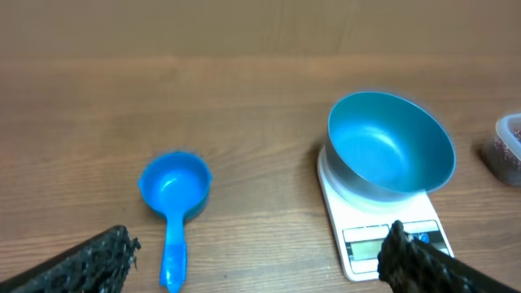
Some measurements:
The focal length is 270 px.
Current distance from fingertips to the blue bowl located at column 391, row 146 (metres)? Answer: 0.377
Advance the TCP 0.42 m along its approach direction: would it remain short of the white scale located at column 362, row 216? Answer: No
The blue scoop located at column 176, row 177 closer than 0.6 m to the fingertips? Answer: Yes
sideways offset the white scale vs gripper
Report lengths in metres. Count right as positive. Answer: 0.138
